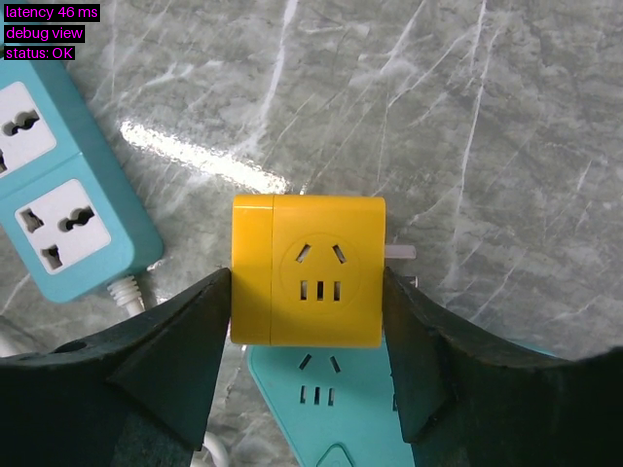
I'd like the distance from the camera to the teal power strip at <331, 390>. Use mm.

175 millimeters

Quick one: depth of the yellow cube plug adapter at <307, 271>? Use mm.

145 millimeters

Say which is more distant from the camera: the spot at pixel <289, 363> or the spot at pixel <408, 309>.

the spot at pixel <289, 363>

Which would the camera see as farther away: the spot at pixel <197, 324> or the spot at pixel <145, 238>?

the spot at pixel <145, 238>

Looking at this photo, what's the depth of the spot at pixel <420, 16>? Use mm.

201 millimeters

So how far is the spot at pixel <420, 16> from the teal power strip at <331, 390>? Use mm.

195 millimeters

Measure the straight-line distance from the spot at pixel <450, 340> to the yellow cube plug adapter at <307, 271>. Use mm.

73 millimeters

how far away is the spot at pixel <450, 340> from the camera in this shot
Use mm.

79 millimeters

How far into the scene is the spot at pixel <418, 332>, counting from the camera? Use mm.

93 millimeters

